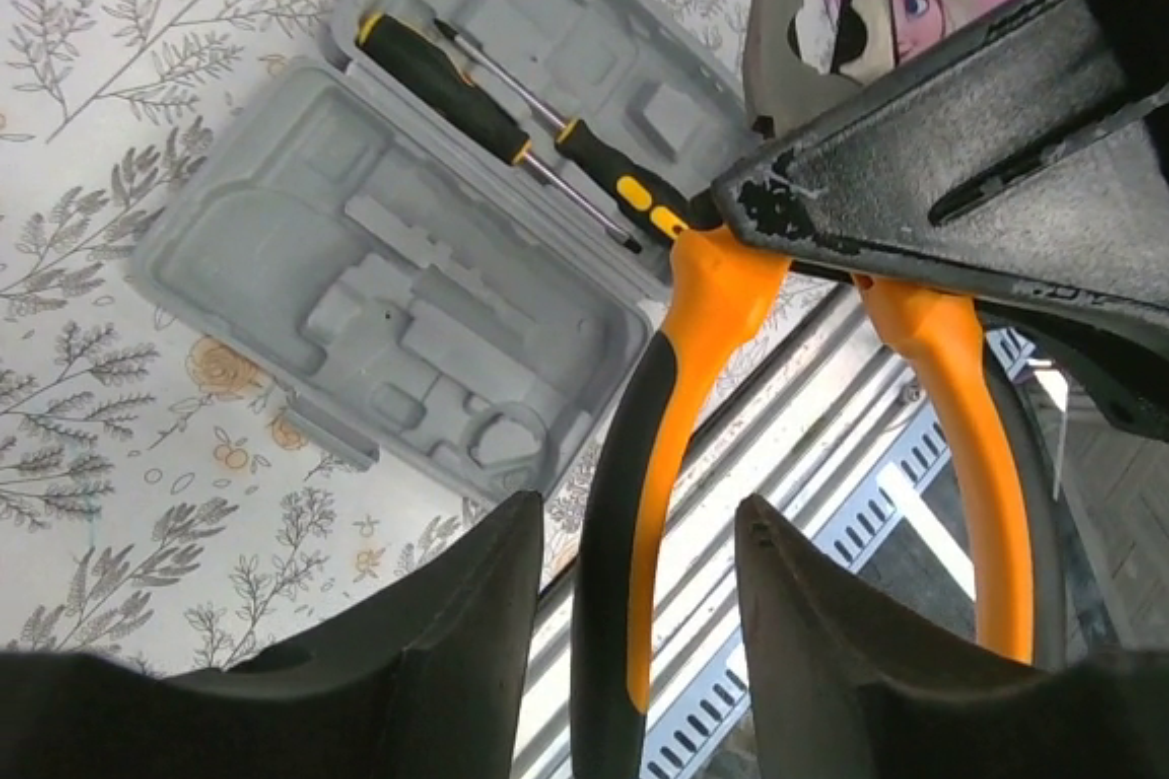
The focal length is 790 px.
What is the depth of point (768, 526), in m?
0.118
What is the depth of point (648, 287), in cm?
40.9
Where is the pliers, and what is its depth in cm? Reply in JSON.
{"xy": [727, 280], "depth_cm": 13.4}
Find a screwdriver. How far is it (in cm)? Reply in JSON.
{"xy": [394, 45], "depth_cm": 33.4}
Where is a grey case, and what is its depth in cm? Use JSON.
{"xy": [443, 315], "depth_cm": 35.7}
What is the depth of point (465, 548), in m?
0.108
